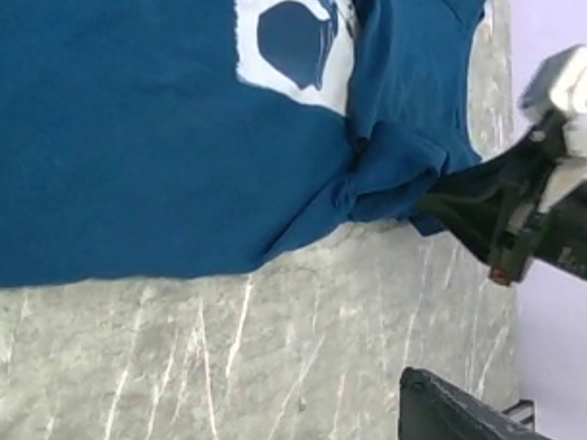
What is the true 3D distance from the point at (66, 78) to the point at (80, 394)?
roughly 148 mm

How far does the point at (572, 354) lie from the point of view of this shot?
roughly 849 mm

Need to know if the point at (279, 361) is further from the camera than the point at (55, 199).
yes

